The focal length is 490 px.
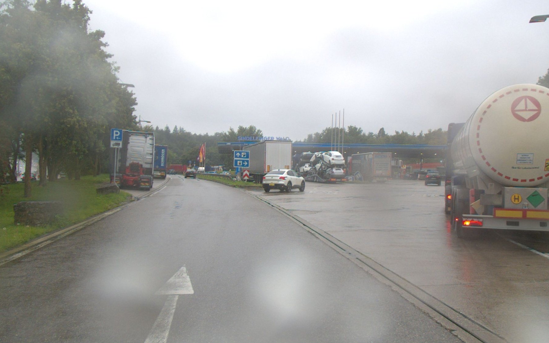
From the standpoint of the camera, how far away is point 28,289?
6.23m

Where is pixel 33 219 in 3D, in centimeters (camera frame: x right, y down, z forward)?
(-574, 110, 1187)

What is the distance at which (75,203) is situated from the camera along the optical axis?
18493mm

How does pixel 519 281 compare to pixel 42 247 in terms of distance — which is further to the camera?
pixel 42 247

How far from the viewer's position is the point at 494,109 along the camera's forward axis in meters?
10.2

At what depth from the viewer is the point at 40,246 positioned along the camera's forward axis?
11.9 m

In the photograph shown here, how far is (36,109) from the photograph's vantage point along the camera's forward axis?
1906 cm

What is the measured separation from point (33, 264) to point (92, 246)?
183 centimetres

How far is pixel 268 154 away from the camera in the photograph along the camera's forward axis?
148ft

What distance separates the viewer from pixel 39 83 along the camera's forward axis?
18559mm

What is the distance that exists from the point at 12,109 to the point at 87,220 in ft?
23.5

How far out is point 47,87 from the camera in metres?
18.4

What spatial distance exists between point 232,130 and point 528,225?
39.1 meters

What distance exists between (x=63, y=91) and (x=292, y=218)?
402 inches

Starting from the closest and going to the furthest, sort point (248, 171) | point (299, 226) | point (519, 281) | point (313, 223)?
1. point (519, 281)
2. point (299, 226)
3. point (313, 223)
4. point (248, 171)

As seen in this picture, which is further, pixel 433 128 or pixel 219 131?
pixel 219 131

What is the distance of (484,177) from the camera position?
34.9 ft

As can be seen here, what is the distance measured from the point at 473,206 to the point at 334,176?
4825 cm

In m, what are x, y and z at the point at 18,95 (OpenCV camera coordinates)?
(-9.39, -2.68, 18.30)

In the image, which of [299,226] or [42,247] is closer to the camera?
[42,247]

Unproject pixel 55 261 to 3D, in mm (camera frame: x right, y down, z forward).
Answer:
(-3628, 1418, 8256)

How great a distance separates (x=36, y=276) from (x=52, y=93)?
14.1 metres

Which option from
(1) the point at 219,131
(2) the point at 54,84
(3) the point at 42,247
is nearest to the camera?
(3) the point at 42,247
